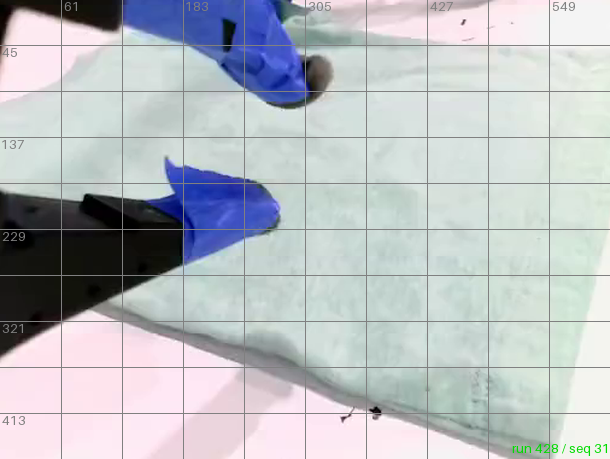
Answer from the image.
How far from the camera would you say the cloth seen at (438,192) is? Approx. 178 mm
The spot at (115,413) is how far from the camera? Approx. 132 mm
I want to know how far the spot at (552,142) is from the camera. Approx. 193 mm
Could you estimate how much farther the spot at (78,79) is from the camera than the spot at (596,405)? Approx. 170 mm
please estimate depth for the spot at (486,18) Approx. 298 mm
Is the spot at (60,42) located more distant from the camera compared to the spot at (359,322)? Yep
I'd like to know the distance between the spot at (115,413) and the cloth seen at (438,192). Approx. 120 mm
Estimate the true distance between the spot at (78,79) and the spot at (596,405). Approx. 285 mm
